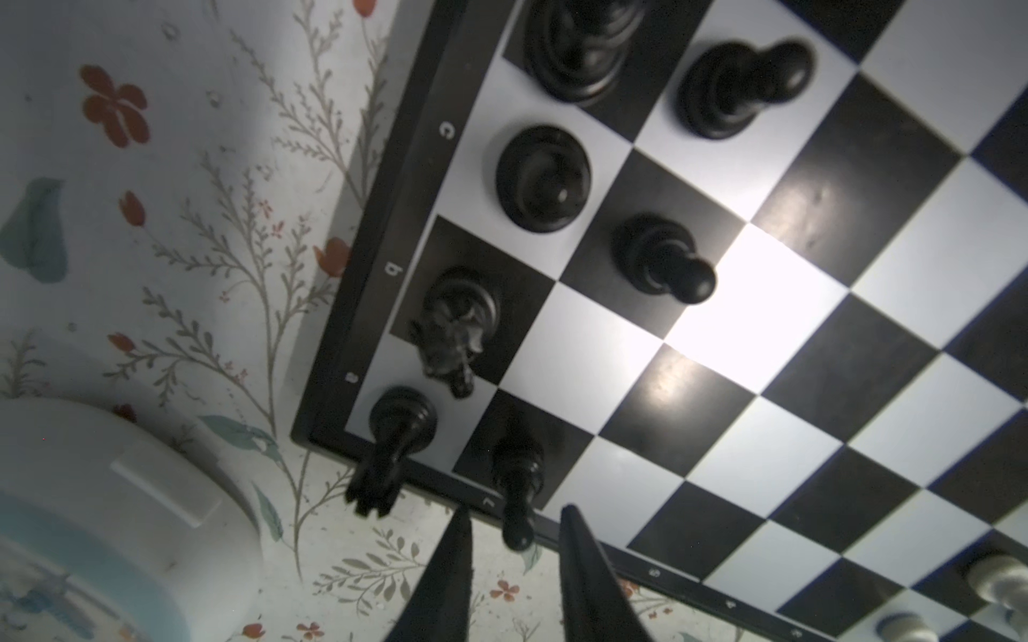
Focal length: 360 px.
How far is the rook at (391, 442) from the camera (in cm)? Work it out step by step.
Physical size ≈ 2.9 cm
Endpoints: (356, 501), (421, 393)
Size in pixels = √((421 - 356)² + (501 - 393)²) = 126 px
Distance = focal length · physical size / size in pixels = 360 · 2.9 / 126 = 8.3 cm
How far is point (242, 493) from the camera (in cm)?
13.4
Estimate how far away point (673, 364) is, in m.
0.095
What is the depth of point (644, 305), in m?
0.089
